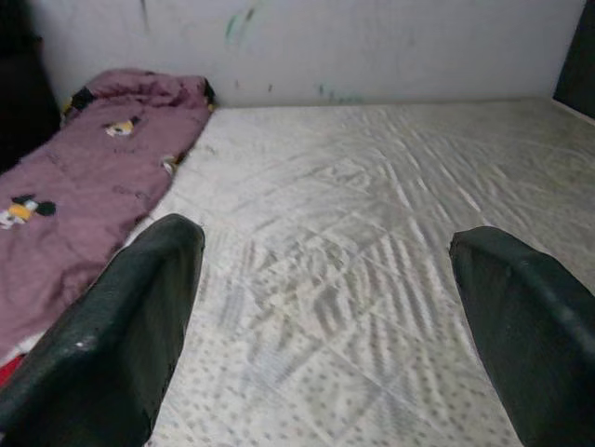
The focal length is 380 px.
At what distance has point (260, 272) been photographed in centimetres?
66.6

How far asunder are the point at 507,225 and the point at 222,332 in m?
0.586

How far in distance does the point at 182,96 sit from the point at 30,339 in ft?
3.154

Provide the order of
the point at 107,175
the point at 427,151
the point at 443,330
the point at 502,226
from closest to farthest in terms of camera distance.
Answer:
the point at 443,330 → the point at 502,226 → the point at 107,175 → the point at 427,151

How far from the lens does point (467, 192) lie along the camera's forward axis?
0.867m

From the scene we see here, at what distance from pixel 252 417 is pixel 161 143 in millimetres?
829

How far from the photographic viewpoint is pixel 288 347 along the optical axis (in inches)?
21.10

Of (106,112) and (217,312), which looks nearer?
(217,312)

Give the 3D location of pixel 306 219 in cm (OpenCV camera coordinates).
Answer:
(1.8, -0.3, 79.4)

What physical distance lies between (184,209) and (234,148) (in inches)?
12.90

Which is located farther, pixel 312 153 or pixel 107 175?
pixel 312 153

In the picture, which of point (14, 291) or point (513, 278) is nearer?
point (513, 278)

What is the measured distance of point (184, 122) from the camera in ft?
3.941

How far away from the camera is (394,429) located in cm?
43.8

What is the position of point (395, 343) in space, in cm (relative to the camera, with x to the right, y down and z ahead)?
(13.7, 17.1, 53.5)

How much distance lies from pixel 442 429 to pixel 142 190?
742mm

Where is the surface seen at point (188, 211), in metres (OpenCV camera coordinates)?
(-0.240, -0.020, 0.834)

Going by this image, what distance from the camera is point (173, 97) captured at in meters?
1.288

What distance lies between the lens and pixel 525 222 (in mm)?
768

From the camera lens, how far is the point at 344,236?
0.741m

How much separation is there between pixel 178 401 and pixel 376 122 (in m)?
1.025

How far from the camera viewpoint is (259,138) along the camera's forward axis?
1157 mm

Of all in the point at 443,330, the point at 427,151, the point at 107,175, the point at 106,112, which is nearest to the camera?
the point at 443,330
